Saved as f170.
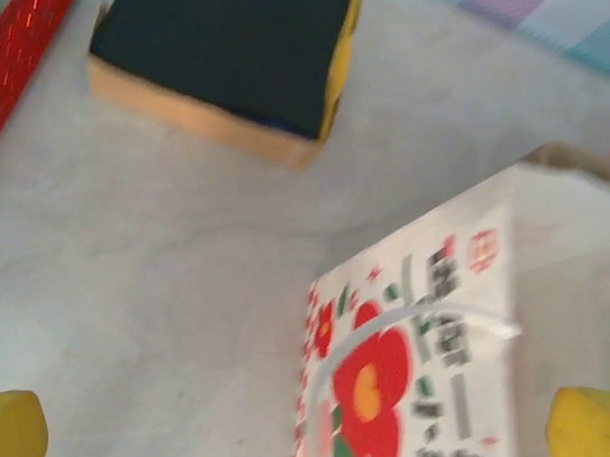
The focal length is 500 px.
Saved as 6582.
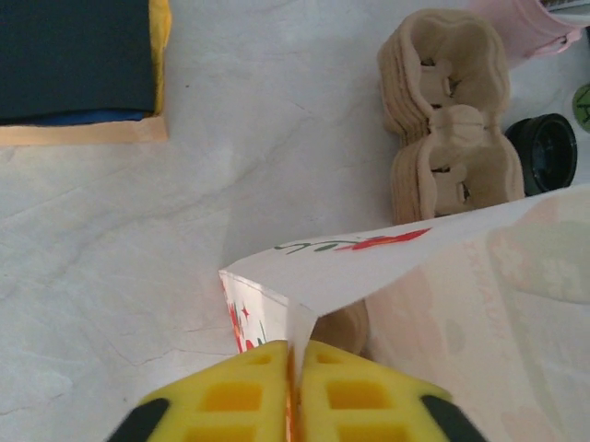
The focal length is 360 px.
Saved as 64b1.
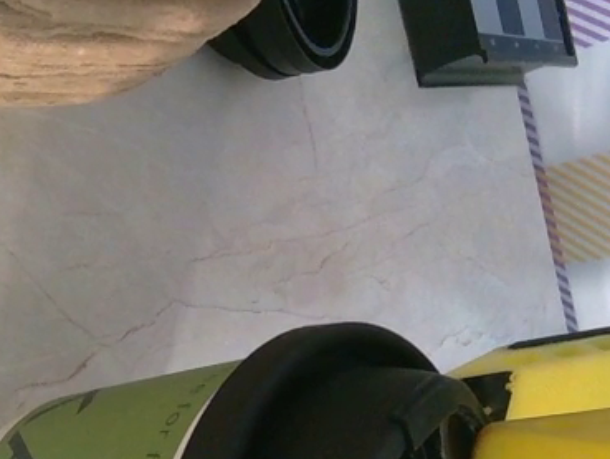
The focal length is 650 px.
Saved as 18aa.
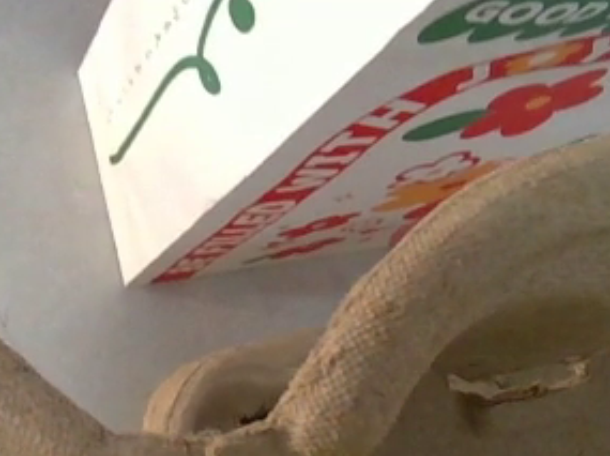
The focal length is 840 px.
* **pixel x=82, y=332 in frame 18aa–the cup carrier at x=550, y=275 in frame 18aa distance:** 12.8 inches
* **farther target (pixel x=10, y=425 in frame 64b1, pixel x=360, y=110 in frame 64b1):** pixel x=360, y=110 in frame 64b1
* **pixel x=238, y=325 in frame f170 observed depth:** 16.6 inches
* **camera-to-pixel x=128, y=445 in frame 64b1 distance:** 4.6 inches
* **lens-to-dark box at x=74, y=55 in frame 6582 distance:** 10.8 inches
